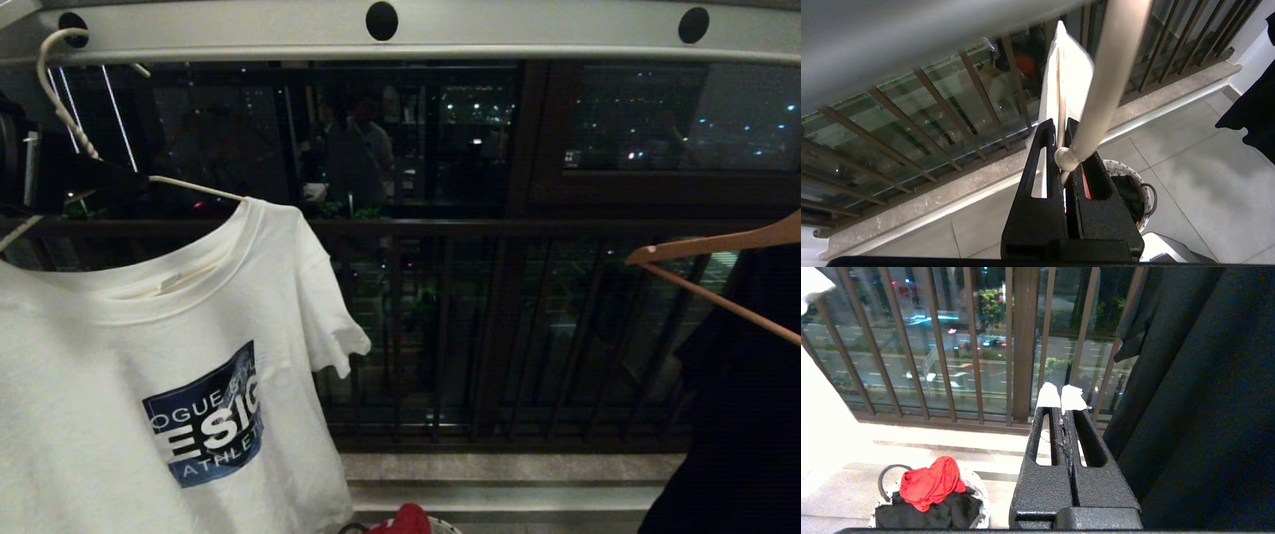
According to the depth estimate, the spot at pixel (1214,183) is 136 cm from the camera.
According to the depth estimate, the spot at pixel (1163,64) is 125 cm from the camera.
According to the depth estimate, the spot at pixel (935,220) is 139 cm from the camera.
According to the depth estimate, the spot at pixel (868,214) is 122 cm from the camera.
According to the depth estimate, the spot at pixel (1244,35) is 126 cm from the camera.
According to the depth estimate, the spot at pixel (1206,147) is 146 cm from the camera.
